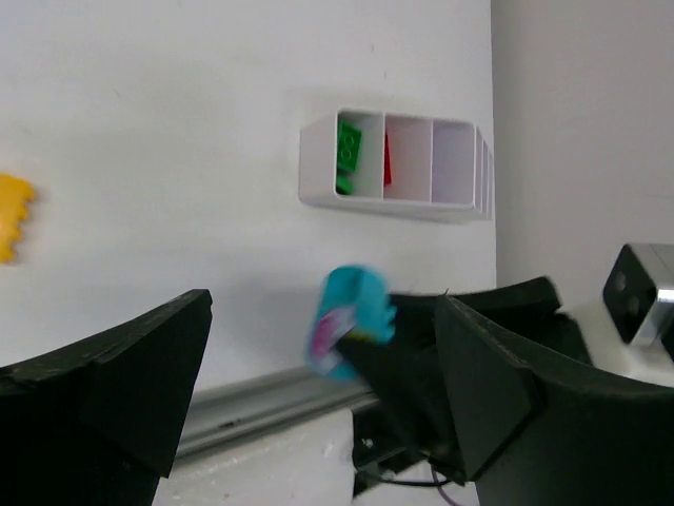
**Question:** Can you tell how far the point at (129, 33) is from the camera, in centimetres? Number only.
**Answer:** 36.4

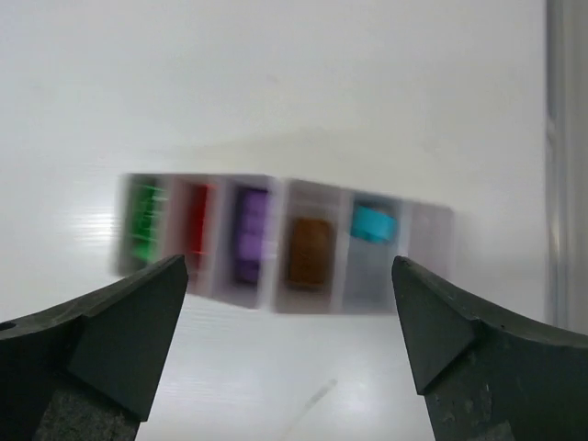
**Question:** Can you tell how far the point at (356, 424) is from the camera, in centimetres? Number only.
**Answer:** 36.3

